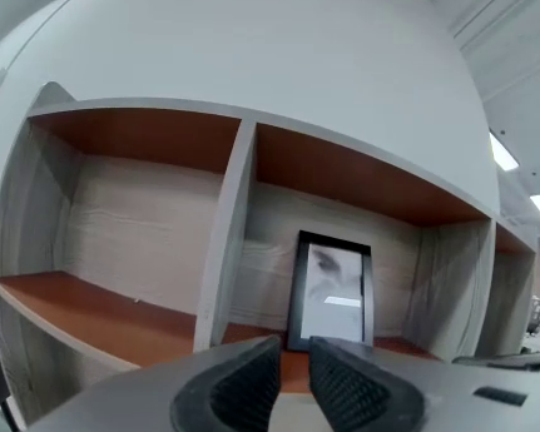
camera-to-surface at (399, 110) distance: 0.328 metres
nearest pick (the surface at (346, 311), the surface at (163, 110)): the surface at (163, 110)
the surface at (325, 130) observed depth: 0.145 metres
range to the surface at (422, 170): 0.147 metres
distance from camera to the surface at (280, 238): 0.262 metres
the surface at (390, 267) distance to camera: 0.264 metres
